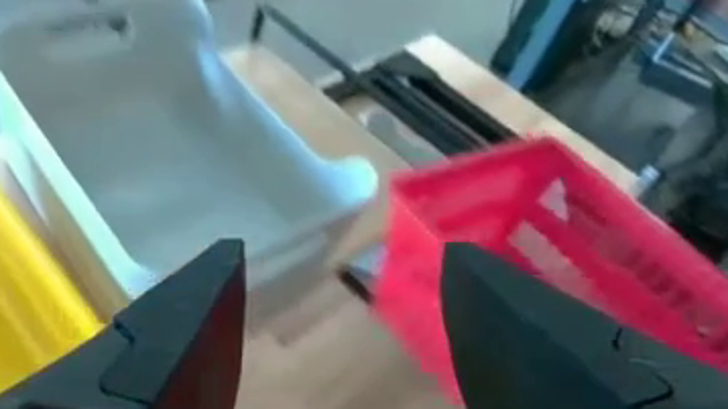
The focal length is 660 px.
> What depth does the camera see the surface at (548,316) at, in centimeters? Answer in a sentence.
The surface at (548,316) appears at a camera distance of 8.1 cm.
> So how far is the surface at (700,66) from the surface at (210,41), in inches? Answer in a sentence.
From the surface at (700,66) to the surface at (210,41) it is 95.5 in.
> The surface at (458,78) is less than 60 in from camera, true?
yes
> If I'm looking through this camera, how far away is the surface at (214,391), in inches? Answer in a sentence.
Seen from the camera, the surface at (214,391) lies at a depth of 3.1 in.
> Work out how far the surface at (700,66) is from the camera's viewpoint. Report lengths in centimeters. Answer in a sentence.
The estimated depth of the surface at (700,66) from the camera is 243.0 cm.
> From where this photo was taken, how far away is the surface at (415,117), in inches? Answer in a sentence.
The surface at (415,117) has a depth from the camera of 30.3 in.
